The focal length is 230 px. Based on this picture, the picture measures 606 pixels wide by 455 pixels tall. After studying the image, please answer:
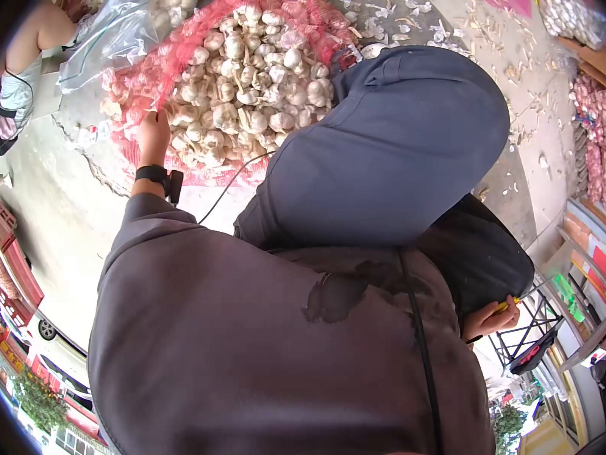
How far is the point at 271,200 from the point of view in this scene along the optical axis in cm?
28.9

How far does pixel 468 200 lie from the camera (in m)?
0.52

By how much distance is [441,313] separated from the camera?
8.72 inches

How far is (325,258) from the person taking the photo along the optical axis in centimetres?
25.0

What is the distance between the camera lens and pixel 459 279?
34.5 centimetres

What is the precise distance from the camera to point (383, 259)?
24.7 cm

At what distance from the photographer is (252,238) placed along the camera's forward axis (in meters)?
0.33

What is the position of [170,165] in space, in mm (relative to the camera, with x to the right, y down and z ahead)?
(-332, -153, 498)

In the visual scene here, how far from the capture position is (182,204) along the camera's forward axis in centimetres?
71.6

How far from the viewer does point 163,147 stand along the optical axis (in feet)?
1.11

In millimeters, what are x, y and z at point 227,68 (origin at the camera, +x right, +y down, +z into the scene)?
(-176, -355, 418)

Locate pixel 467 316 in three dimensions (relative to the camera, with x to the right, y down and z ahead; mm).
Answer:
(305, 168, 334)

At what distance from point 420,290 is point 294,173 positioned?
19.2 centimetres

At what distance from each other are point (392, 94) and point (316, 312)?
204 mm
